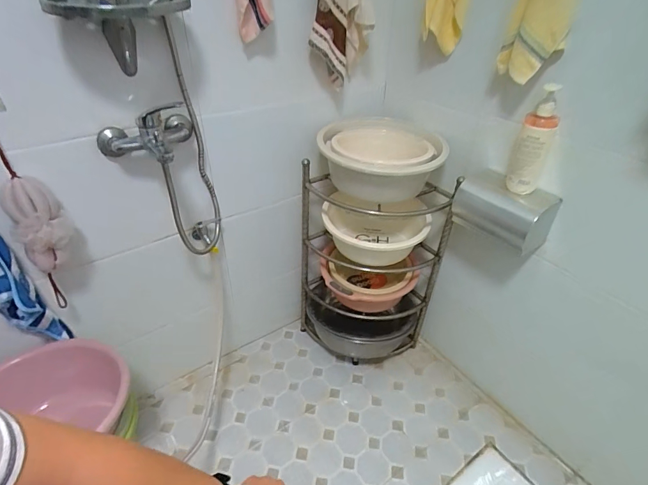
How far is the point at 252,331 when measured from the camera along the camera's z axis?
1507 mm

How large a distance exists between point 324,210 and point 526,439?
95.0cm

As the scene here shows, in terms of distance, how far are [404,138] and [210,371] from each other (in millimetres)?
1023

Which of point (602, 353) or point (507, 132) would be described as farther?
point (602, 353)

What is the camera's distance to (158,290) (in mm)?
1121

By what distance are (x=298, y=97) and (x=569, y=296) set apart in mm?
923

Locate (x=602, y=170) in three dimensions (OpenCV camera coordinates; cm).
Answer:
(59.9, -15.4, 81.5)

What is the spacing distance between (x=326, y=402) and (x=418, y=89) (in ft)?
3.424

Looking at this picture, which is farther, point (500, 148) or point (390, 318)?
point (390, 318)

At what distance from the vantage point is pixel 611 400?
1.044m

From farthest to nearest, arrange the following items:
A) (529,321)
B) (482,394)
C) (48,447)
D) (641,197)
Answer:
(482,394) > (529,321) > (641,197) > (48,447)

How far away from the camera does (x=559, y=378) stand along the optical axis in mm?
1142

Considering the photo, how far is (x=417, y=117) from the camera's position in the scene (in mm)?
1136

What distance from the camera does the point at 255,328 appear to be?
150.9cm

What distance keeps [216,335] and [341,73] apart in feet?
3.042

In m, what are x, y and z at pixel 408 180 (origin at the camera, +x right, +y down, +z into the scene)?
(0.215, -0.158, 0.966)

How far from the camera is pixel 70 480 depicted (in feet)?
0.927

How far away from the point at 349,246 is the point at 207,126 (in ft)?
1.782

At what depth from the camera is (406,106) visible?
1.190 metres

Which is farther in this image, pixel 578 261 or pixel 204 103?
pixel 204 103

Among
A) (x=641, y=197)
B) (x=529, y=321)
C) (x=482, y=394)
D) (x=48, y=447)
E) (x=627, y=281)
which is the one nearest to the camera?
(x=48, y=447)

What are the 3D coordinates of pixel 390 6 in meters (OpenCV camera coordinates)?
(0.167, -0.599, 0.962)

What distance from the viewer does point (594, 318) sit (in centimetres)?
102.3
